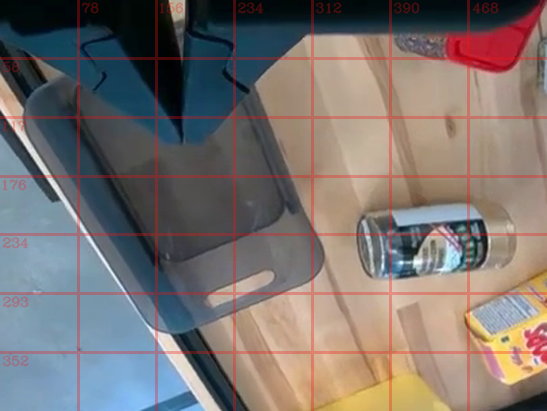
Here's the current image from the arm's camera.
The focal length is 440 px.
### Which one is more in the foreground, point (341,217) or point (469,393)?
point (341,217)

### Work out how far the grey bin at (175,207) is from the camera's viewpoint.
367mm

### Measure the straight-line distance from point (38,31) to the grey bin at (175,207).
336mm

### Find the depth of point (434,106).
375mm

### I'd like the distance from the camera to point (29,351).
1400mm

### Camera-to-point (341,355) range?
475mm

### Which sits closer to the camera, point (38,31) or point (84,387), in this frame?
point (38,31)

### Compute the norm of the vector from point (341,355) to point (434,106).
264mm

